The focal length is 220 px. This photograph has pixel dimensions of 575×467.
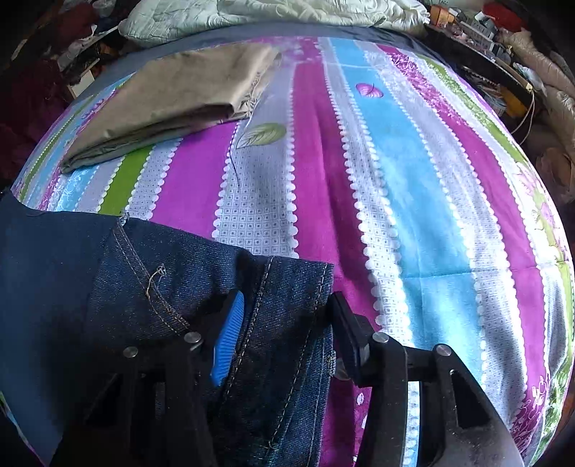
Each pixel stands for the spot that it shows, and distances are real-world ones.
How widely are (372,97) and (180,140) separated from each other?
0.240 metres

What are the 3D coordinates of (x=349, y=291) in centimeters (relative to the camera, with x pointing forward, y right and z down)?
(13.0, 3.9, 3.2)

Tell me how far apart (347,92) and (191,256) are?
10.33 inches

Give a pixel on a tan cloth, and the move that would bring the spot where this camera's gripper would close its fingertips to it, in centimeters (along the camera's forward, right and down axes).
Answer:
[172, 96], offset (6.7, -13.7, -20.7)

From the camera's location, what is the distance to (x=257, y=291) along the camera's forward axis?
11.5 cm

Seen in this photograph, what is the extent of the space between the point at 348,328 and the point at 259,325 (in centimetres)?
4.7

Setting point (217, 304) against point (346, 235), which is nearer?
point (217, 304)

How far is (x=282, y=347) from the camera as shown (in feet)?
0.331

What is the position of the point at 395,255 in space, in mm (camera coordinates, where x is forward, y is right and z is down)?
(136, 74, 11)

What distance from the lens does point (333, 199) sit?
0.160 meters

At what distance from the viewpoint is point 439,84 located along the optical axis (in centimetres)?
27.0

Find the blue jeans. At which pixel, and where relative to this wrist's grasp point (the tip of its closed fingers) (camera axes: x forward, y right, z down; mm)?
[151, 287], offset (-15, -84, -7)

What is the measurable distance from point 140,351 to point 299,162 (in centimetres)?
17.1

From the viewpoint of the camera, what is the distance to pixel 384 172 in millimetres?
169

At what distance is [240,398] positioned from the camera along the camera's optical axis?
8.8cm

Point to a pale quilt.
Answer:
[251, 11]

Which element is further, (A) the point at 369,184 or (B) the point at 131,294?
(A) the point at 369,184

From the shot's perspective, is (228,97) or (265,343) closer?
(265,343)

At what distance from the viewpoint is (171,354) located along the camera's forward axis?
6.2 cm

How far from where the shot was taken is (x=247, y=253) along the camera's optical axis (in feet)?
0.435

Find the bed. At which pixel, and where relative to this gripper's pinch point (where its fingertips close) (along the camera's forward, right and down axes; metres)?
(395, 179), offset (0.036, 0.091, -0.087)

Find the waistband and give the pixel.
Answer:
[298, 287]
